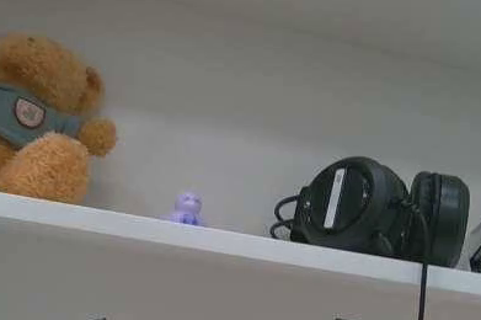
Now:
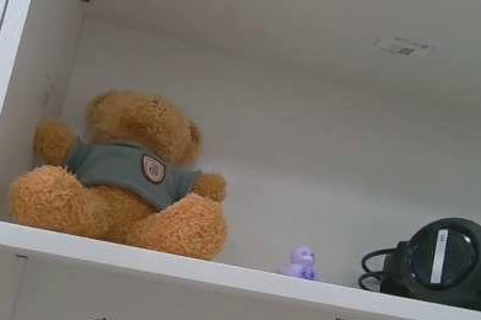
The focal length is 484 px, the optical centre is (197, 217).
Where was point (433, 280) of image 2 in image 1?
[327, 223]
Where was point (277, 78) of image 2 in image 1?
[191, 20]
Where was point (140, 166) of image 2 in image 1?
[13, 110]
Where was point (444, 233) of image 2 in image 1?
[341, 172]
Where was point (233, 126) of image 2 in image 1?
[141, 72]
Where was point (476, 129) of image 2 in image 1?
[414, 73]
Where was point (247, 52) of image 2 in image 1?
out of view
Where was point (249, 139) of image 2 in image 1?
[159, 87]
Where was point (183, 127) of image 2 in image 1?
[75, 71]
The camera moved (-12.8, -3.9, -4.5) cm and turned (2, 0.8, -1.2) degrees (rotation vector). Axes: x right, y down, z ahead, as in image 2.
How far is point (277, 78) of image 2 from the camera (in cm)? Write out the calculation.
Match in image 1: (191, 20)
Lens distortion: small
Without the rotation = (191, 20) rotated by (-2, -0.8, 1.2) degrees = (188, 39)
Disparity in x = 188 − 277 = -89 px
Pixels from centre = 188 − 197 = -9 px
Depth = (focal length × move right − pixels from centre × move ahead) ÷ disparity = (484 × (-12.8) − (-9) × (-4.5)) ÷ (-89) = (-6195.2 − 40.5) ÷ (-89) = -6235.7 ÷ (-89) = 70.1 cm
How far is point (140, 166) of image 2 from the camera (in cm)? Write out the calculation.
Match in image 1: (13, 110)
Lens distortion: small
Without the rotation = (13, 110) rotated by (-2, -0.8, 1.2) degrees = (9, 123)
Disparity in x = 9 − 140 = -131 px
Pixels from centre = 9 − 197 = -188 px
Depth = (focal length × move right − pixels from centre × move ahead) ÷ disparity = (484 × (-12.8) − (-188) × (-4.5)) ÷ (-131) = (-6195.2 − 846) ÷ (-131) = -7041.2 ÷ (-131) = 53.7 cm
